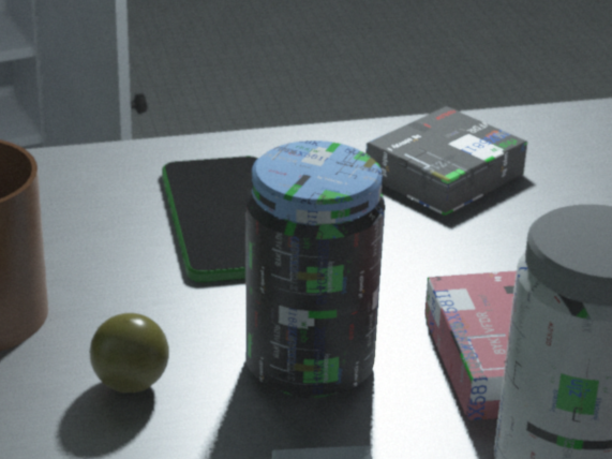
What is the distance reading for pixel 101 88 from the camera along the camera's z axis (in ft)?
6.251

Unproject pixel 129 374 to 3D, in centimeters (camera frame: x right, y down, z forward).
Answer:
(-9.2, 7.6, 74.9)

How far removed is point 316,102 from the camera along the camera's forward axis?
9.089 feet

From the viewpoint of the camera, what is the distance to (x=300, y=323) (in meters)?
0.742

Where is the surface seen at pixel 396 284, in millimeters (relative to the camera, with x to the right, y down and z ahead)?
(54, 33, 871)

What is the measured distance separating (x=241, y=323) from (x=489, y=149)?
0.236 m

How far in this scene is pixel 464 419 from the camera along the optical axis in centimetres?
76.2

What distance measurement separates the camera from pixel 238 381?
78.4 centimetres

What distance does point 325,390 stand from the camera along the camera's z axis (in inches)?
30.12

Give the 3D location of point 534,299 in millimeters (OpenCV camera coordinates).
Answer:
(103, 32, 654)

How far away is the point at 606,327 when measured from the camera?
64.0 cm

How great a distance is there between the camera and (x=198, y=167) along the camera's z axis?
0.973 metres

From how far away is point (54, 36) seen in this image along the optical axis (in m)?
2.098
